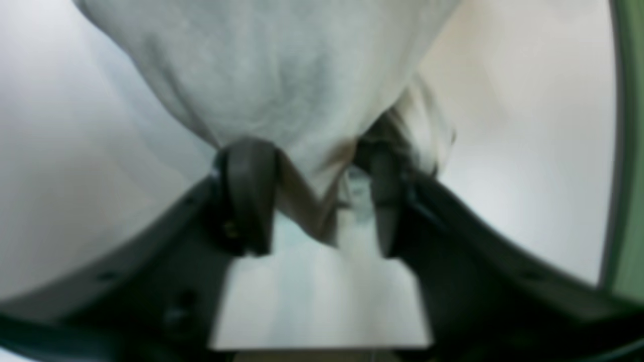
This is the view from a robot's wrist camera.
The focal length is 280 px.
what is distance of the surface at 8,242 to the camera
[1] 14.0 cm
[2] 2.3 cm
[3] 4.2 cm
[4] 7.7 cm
1
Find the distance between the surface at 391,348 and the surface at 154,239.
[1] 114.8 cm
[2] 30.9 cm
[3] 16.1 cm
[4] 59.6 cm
3
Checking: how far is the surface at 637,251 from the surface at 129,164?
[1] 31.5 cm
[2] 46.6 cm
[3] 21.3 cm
1
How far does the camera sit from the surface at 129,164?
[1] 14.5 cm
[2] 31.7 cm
1
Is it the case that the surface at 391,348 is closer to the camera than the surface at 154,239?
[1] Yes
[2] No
2
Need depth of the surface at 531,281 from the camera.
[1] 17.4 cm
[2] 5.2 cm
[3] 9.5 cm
2
